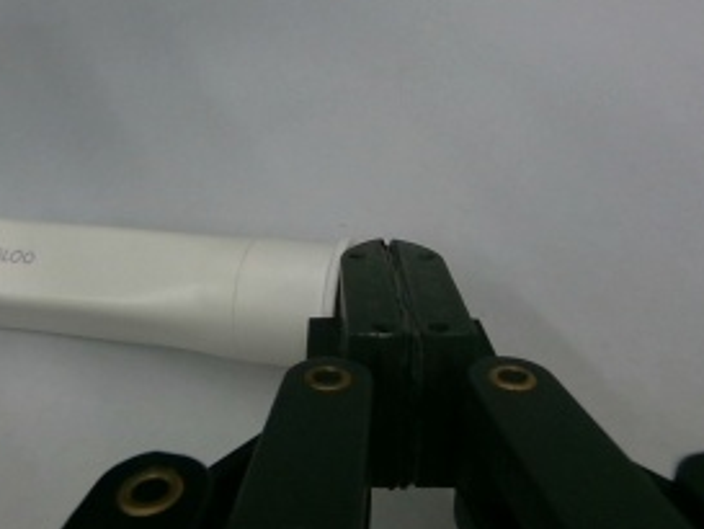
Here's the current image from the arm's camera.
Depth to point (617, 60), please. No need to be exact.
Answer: From where the picture was taken, point (617, 60) is about 15 cm away.
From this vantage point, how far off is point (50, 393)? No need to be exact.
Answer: Point (50, 393) lies at roughly 12 cm from the camera.
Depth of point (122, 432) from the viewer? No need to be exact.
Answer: Point (122, 432) appears at a camera distance of 11 cm.
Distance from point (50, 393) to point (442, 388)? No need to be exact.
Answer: The straight-line distance between point (442, 388) and point (50, 393) is 9 cm.
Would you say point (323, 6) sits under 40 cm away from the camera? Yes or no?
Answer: Yes
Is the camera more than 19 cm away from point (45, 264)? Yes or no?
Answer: No
